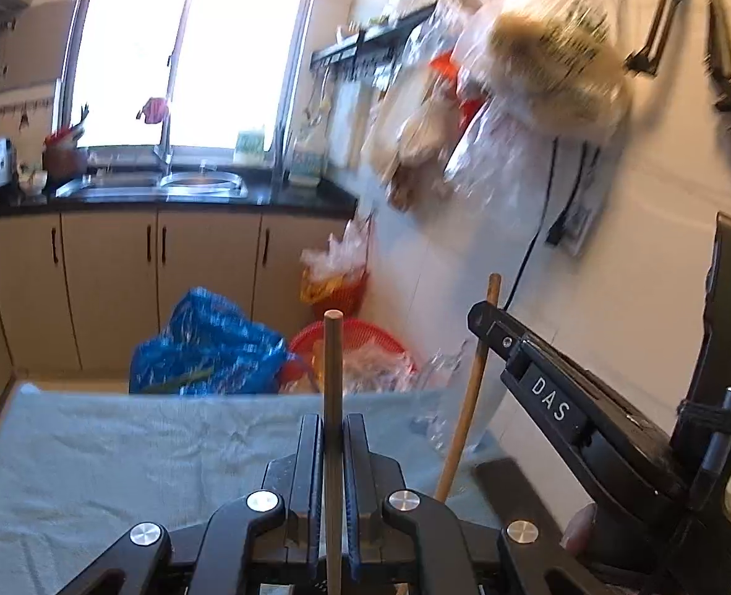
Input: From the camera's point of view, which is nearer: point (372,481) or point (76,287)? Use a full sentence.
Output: Of the two, point (372,481) and point (76,287), the one nearest the camera is point (372,481).
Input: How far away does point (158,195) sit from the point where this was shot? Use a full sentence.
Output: The z-distance from the camera to point (158,195) is 112.6 cm.
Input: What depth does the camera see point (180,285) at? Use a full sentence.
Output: In camera coordinates, point (180,285) has a depth of 124.7 cm.
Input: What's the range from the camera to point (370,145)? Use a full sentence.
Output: The image puts point (370,145) at a depth of 108.3 cm.
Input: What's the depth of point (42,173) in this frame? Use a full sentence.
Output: Judging by eye, point (42,173) is 102.3 cm from the camera.
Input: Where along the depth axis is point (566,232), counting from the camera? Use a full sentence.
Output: The z-distance from the camera to point (566,232) is 56.0 cm.
